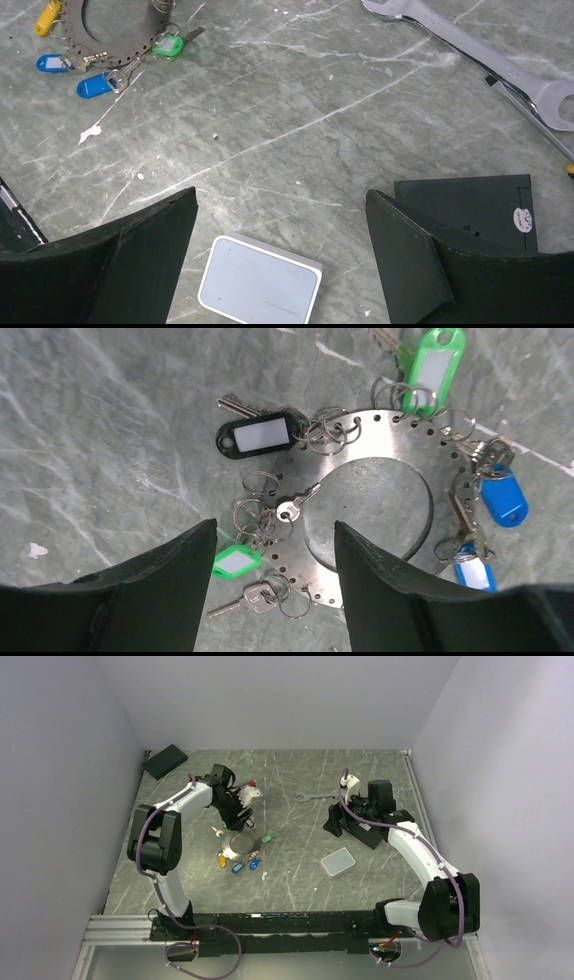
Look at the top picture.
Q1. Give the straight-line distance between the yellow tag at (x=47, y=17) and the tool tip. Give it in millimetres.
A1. 396 millimetres

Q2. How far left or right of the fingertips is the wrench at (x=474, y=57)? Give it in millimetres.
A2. right by 169 millimetres

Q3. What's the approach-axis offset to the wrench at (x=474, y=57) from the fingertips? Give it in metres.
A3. 0.159 metres

